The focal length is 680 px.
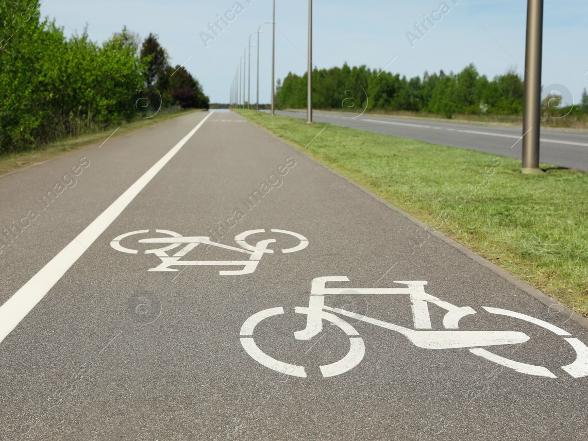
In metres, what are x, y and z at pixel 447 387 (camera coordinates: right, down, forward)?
(0.74, 0.81, 3.40)

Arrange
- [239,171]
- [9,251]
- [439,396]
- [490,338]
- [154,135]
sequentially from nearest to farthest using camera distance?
[439,396]
[490,338]
[9,251]
[239,171]
[154,135]

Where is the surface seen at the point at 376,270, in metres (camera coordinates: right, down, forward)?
(0.68, 0.42, 5.72)

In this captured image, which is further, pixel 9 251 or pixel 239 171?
pixel 239 171

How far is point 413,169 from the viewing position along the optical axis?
14015 millimetres

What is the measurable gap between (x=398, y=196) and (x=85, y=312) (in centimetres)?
650

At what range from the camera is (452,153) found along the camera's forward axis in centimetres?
1856

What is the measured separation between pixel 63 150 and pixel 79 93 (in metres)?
7.95

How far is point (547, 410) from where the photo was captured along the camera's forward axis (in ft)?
10.4

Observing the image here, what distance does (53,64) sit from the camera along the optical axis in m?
22.6

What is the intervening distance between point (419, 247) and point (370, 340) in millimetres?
2835

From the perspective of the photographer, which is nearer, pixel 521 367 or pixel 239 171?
pixel 521 367

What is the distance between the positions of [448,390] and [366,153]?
14.9m

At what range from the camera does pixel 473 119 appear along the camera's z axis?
55.3 metres

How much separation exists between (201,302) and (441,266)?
2.26 metres

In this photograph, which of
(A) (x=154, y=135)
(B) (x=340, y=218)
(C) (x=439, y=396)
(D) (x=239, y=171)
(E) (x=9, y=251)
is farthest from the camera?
(A) (x=154, y=135)

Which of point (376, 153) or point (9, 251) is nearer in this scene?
point (9, 251)

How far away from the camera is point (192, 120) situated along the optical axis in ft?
166

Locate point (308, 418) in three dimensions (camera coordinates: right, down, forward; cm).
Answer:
(6, 87, 302)

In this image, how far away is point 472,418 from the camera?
3073mm

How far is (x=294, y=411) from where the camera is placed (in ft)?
10.1

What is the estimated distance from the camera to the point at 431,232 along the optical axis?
7544 millimetres

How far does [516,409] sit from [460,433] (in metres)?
0.40
